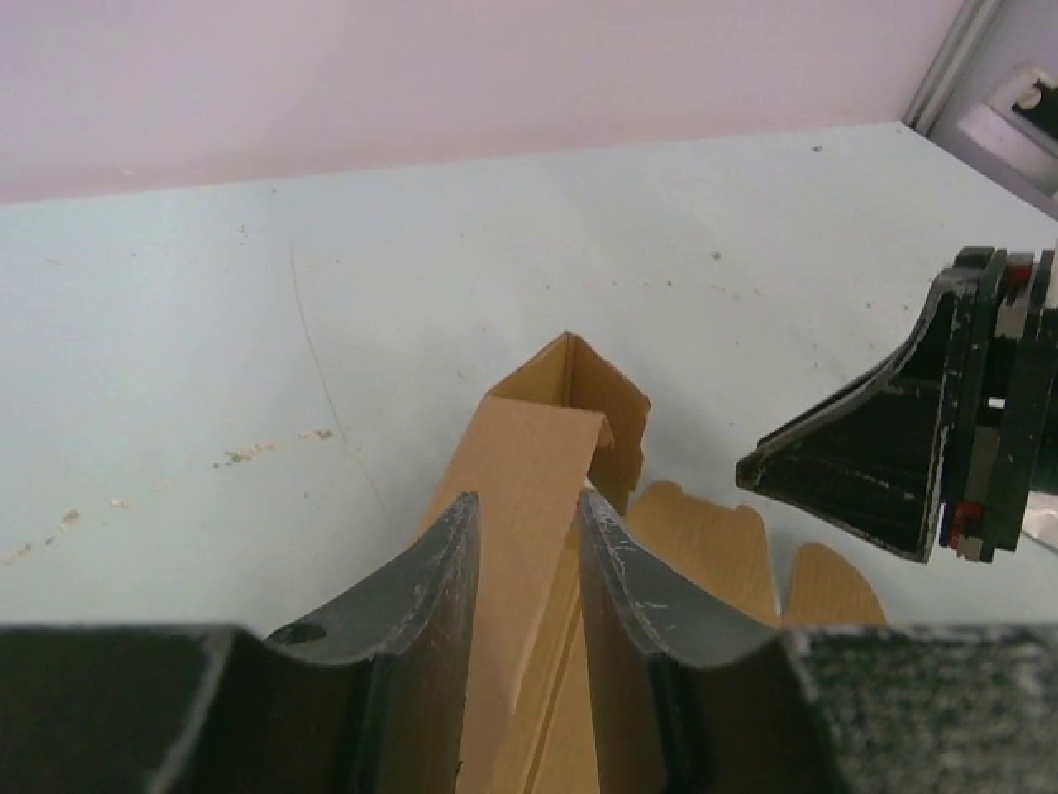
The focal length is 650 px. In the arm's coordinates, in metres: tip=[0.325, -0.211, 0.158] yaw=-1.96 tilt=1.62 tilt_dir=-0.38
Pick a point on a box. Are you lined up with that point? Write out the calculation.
Box: at (564, 420)
Going straight down, the gripper lands at: (508, 598)
Offset right in the picture ≈ 0.019 m
Offset up in the picture ≈ 0.069 m
Picture right, in the arm's axes = (cos(yaw), sin(yaw)) = (cos(-1.96), sin(-1.96)) = (-0.379, -0.925)
Picture up, in the arm's axes = (-sin(yaw), cos(yaw)) = (0.925, -0.379)
Move = offset right × picture right + offset up × picture up = 0.019 × (-0.379, -0.925) + 0.069 × (0.925, -0.379) = (0.057, -0.044) m
Goal = tip + move = (0.325, -0.211) + (0.057, -0.044) = (0.382, -0.255) m
Length of the move = √(0.057² + (-0.044)²) = 0.072 m
Lined up (within 0.02 m)? 0.072 ≥ 0.02, so no
